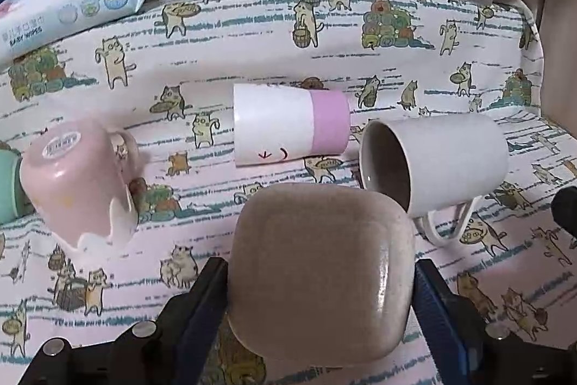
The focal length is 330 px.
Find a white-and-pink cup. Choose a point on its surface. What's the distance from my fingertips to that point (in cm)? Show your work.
Where the fingertips would meet: at (316, 264), depth: about 13.1 cm
White-and-pink cup: at (289, 131), depth: about 29.1 cm
Ahead = object depth - fingertip depth = 29.1 - 13.1 = 16.0 cm
Right of the fingertips: about -2.4 cm
Down from the fingertips: about -7.4 cm
Total distance = sqrt(ahead^2 + right^2 + down^2) = sqrt(16.0^2 + (-2.4)^2 + (-7.4)^2) = 17.8 cm
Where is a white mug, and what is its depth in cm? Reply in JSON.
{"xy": [433, 161], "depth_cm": 22.4}
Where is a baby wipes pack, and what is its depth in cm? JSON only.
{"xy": [58, 9], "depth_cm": 20.8}
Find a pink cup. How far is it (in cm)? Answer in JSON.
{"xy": [74, 188], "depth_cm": 18.5}
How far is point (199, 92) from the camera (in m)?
0.323
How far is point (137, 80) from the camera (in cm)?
28.1
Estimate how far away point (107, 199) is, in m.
0.213
